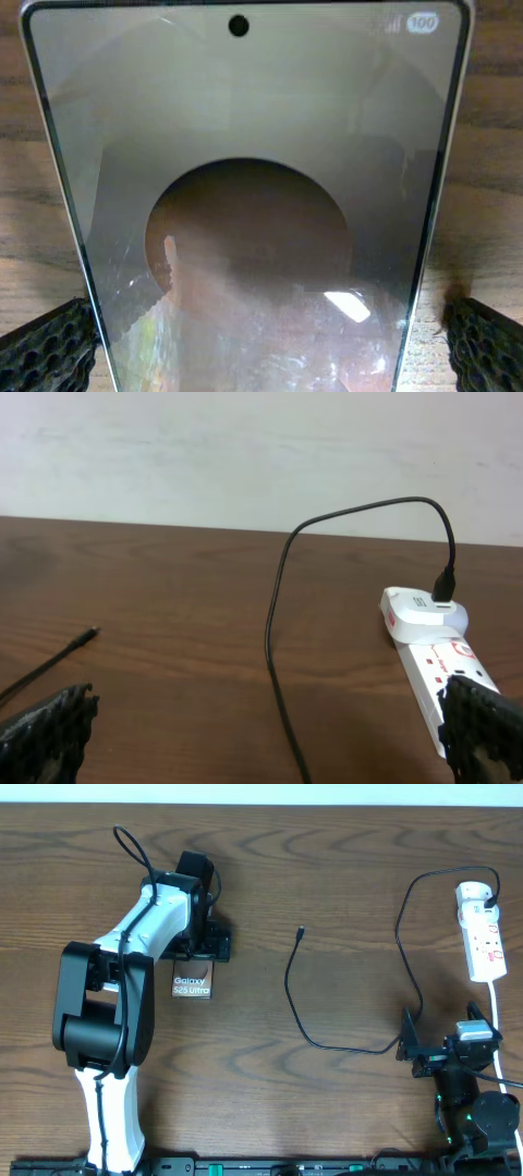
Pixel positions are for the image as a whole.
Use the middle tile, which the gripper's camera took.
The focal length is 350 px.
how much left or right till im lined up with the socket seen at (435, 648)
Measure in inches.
6.5in to the right
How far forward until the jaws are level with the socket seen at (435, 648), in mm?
204mm
